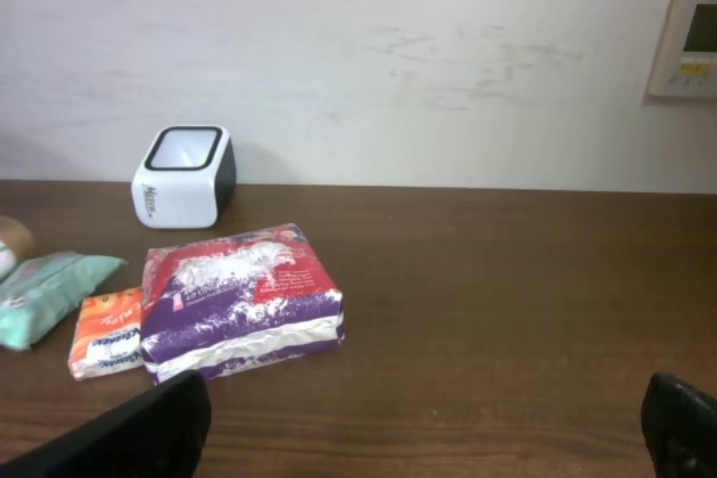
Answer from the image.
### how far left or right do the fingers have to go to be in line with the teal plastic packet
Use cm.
Left 29.2 cm

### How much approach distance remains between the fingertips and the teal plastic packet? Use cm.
22.0 cm

